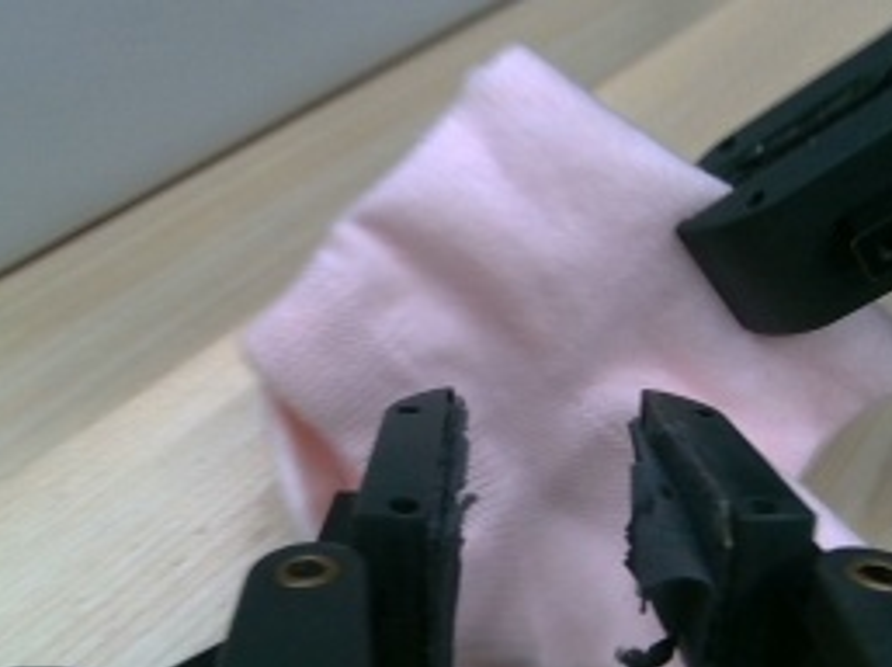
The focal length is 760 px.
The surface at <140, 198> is zero centimetres above the table.
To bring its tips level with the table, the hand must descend three centimetres.
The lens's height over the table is thirteen centimetres.
